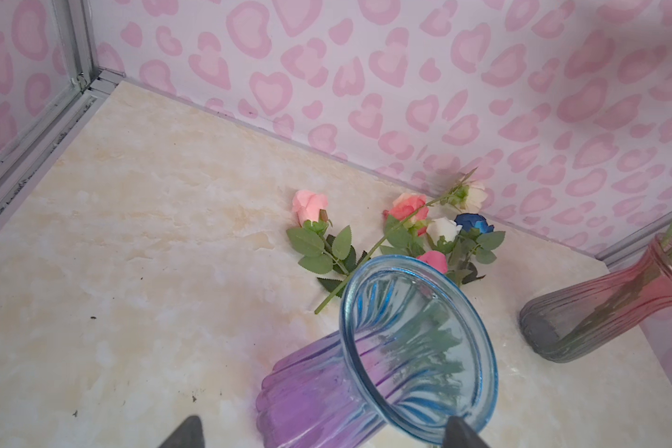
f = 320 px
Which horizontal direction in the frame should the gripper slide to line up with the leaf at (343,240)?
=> Right.
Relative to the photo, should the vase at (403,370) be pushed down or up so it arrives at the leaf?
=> Up.
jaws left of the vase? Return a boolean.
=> True
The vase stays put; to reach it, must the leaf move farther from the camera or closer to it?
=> Closer.
